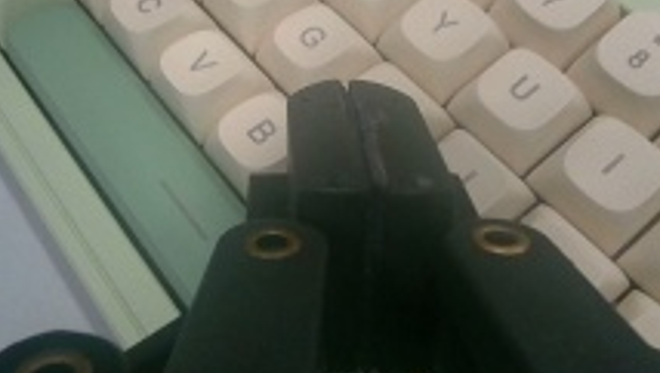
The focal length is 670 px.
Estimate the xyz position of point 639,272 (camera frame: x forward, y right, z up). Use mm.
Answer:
(103, 46, -13)

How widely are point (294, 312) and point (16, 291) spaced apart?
94mm

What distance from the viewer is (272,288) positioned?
66 millimetres

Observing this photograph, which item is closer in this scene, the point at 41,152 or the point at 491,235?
the point at 491,235

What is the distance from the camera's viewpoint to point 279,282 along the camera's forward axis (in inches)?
2.63

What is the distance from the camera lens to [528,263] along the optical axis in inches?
2.77

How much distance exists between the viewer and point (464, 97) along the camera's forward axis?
0.116 m

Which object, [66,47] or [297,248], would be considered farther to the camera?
[66,47]

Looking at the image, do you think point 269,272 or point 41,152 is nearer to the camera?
point 269,272

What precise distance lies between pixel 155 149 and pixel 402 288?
5.6 cm

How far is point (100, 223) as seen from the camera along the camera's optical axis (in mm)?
116

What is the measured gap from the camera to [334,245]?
79 mm

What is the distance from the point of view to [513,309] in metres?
0.063

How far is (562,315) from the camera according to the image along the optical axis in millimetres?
62

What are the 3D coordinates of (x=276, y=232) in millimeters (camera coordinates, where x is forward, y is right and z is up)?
(74, -6, -5)

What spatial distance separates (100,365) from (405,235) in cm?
3.6

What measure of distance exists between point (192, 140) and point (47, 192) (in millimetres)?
29

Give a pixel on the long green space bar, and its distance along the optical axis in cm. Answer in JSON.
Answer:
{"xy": [109, 124], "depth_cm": 11.9}
